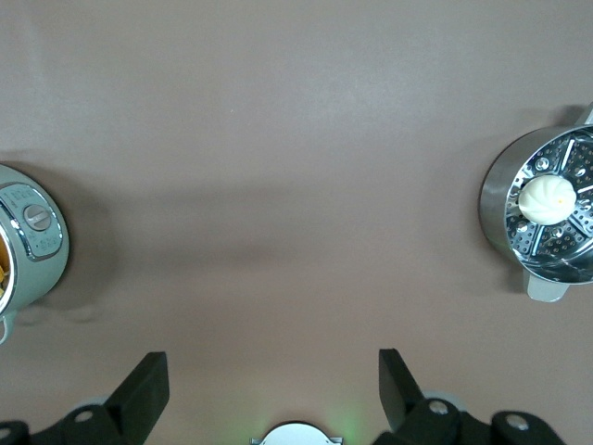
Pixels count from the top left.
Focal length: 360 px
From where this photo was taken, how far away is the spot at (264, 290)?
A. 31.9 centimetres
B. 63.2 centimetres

B. 63.2 centimetres

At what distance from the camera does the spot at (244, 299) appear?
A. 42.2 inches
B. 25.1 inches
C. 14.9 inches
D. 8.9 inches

B. 25.1 inches

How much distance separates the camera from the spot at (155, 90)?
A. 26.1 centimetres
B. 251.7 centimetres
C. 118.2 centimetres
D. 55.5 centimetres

D. 55.5 centimetres

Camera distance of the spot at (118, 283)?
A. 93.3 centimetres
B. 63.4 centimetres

B. 63.4 centimetres

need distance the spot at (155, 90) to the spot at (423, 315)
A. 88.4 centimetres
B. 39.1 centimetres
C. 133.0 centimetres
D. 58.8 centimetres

D. 58.8 centimetres

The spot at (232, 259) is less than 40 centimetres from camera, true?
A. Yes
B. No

B. No

